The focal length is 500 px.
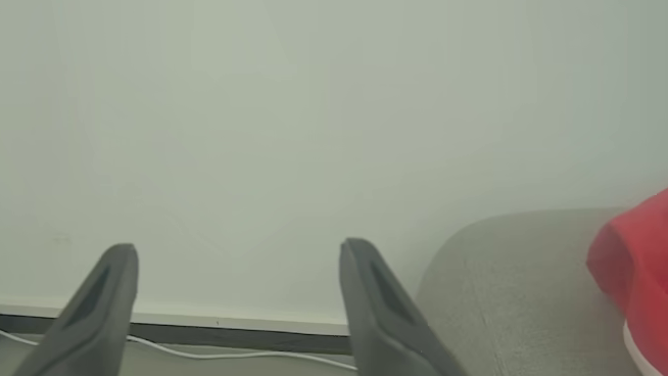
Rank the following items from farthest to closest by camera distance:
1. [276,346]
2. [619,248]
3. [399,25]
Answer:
[276,346] → [399,25] → [619,248]

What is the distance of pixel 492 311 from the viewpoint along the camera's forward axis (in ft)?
1.418

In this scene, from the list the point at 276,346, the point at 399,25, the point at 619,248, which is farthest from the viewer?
the point at 276,346

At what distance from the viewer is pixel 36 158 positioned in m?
0.699

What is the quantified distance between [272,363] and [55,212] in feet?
1.386

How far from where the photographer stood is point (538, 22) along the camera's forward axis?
23.12 inches

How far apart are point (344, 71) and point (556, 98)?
240mm

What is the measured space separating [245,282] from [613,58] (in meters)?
0.561

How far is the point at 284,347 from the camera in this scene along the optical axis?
2.707 ft

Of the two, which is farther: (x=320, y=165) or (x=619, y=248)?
(x=320, y=165)

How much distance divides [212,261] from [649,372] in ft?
1.917

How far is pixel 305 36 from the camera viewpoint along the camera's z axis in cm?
60.0

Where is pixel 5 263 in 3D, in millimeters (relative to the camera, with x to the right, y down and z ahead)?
(-581, 138, 809)

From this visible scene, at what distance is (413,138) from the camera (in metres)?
0.662

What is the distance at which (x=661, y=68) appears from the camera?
60.8 cm

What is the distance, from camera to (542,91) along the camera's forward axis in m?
0.625

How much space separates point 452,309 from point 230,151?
36.0 cm

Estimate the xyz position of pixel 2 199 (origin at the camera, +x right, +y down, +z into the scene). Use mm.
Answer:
(-539, 22, 739)

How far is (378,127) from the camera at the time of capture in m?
0.656

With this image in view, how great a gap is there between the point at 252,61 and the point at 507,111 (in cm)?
30.7

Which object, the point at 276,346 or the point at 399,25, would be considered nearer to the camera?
the point at 399,25

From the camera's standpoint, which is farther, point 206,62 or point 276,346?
point 276,346

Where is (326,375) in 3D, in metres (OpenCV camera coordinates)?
(-0.014, 0.278, 0.772)
